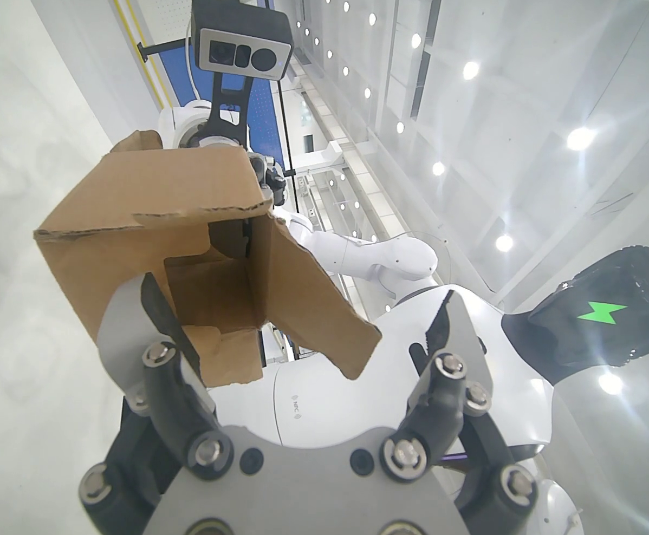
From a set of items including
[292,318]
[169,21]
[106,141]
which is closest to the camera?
[292,318]

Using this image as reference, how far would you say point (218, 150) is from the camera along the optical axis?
0.149 m

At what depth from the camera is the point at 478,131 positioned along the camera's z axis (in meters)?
3.794

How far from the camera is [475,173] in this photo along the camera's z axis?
13.086ft

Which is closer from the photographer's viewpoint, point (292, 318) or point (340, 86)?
point (292, 318)

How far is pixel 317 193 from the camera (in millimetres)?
6485

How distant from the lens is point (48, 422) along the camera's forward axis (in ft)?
0.720

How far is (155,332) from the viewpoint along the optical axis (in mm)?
77

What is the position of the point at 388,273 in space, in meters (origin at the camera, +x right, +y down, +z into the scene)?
(0.142, 0.013, 0.584)

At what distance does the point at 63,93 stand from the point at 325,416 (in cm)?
64.6

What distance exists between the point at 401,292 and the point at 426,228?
16.016 feet

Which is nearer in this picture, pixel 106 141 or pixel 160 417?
pixel 160 417

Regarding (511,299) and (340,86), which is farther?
(340,86)

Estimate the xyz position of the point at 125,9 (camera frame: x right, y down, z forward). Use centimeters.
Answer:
(-154.2, -203.3, 180.9)

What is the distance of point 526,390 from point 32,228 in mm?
665

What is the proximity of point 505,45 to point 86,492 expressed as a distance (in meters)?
4.710

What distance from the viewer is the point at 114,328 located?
0.074 meters

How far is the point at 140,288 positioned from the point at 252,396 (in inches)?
17.64

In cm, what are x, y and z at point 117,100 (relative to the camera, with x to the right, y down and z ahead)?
(-137.4, -111.9, 160.4)

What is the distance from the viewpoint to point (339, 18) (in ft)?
17.789

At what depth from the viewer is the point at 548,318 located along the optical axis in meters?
0.446

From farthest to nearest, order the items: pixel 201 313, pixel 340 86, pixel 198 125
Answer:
pixel 340 86, pixel 198 125, pixel 201 313

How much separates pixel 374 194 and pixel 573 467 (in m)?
5.372
